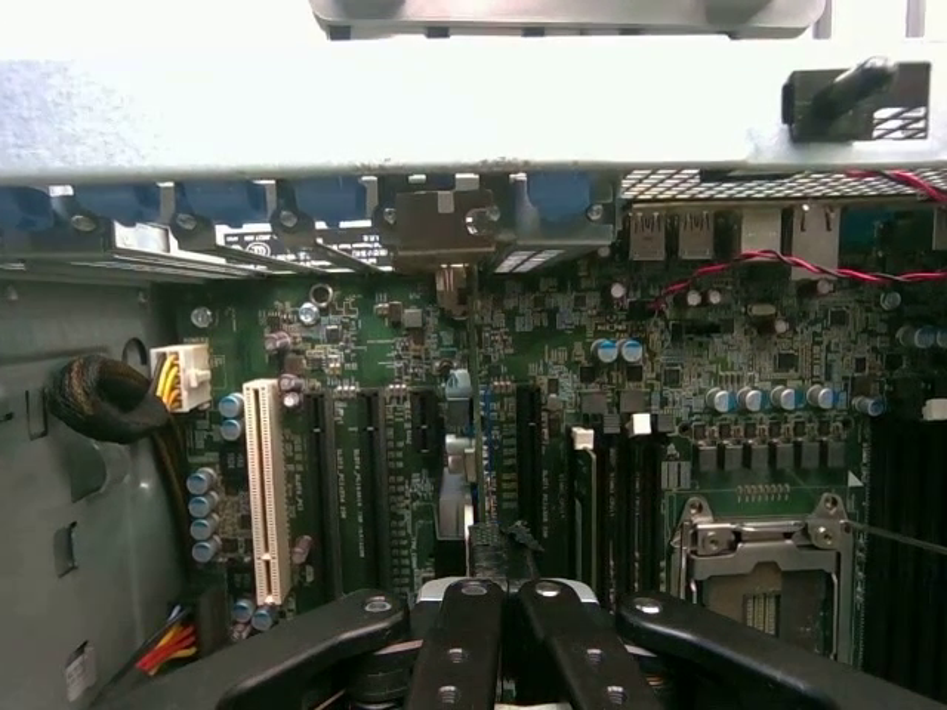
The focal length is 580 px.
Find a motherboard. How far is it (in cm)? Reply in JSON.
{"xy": [648, 413], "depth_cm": 21.6}
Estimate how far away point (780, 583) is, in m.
0.24
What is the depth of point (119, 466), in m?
0.19
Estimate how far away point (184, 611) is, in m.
0.21
